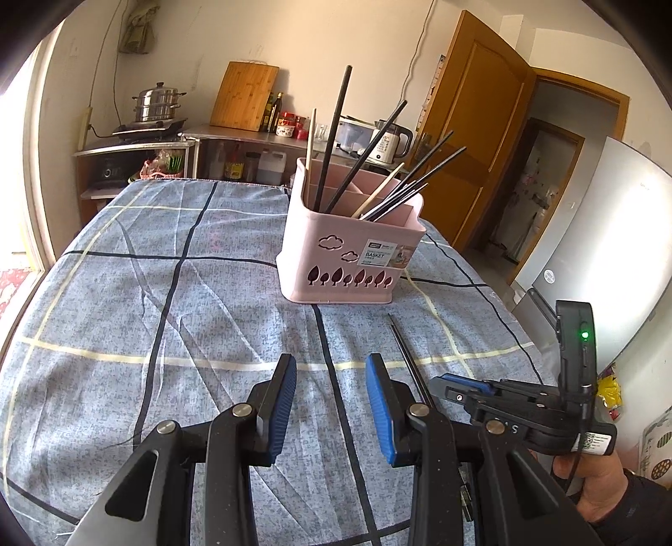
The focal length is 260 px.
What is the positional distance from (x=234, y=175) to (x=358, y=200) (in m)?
1.368

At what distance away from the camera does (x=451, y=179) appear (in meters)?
1.436

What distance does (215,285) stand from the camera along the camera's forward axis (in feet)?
0.886

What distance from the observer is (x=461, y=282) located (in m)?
0.449

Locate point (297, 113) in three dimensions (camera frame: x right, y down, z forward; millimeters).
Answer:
(-218, -1111, 1294)

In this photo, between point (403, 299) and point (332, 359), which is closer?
point (332, 359)

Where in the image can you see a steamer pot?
(158,103)

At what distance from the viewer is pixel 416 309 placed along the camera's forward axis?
13.23 inches

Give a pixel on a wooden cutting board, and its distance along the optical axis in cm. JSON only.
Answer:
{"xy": [244, 97], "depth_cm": 110.1}

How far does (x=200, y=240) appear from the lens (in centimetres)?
32.1

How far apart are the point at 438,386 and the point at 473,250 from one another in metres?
3.214

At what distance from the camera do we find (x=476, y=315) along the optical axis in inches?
14.78

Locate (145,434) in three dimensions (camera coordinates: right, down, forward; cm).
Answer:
(-13.7, 10.3, 13.1)

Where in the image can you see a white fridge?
[609,252]

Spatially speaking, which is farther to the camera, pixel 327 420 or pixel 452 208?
pixel 452 208

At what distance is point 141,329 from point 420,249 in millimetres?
491

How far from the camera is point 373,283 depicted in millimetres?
316

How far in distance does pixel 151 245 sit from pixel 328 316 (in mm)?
259

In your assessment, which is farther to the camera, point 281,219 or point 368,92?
point 368,92

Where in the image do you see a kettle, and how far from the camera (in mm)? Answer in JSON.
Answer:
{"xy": [391, 143], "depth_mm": 1130}

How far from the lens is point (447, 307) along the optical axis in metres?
0.358

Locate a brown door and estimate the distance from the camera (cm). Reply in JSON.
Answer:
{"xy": [471, 126], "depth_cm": 118.6}

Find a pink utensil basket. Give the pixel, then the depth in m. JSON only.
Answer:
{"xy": [353, 256], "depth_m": 0.274}
